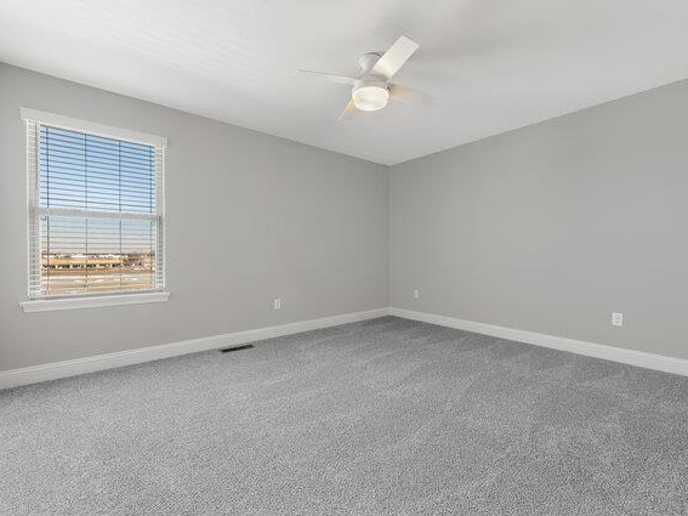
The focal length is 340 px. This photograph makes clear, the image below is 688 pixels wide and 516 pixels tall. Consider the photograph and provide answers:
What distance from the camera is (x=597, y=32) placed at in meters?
2.15

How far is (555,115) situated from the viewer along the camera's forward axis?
11.5 ft

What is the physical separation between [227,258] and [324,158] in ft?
6.21

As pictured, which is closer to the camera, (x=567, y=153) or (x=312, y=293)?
(x=567, y=153)

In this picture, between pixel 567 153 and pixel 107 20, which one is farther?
pixel 567 153

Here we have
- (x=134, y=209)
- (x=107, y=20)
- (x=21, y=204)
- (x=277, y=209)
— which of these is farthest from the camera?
(x=277, y=209)

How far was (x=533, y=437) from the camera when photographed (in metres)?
1.90

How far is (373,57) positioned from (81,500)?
9.52 feet

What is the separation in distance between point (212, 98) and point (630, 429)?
3.99m

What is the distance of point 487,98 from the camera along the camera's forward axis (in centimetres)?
311

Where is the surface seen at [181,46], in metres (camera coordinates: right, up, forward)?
(-1.12, 1.45, 2.38)

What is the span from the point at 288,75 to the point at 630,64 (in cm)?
263

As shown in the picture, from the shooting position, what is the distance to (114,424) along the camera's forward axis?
213 centimetres

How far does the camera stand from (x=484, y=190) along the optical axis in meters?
4.22

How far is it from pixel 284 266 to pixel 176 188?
1471 mm

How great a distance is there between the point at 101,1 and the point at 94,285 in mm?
2178

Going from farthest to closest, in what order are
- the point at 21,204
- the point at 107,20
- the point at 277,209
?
the point at 277,209
the point at 21,204
the point at 107,20

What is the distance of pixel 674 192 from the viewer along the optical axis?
2.84 metres

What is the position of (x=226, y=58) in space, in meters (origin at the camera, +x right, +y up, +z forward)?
(-0.86, 1.46, 2.52)

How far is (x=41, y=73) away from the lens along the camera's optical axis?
277cm

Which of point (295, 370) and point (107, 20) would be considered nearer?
point (107, 20)

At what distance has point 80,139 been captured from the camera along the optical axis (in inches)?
117

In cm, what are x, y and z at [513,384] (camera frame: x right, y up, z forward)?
(135, -100, 266)
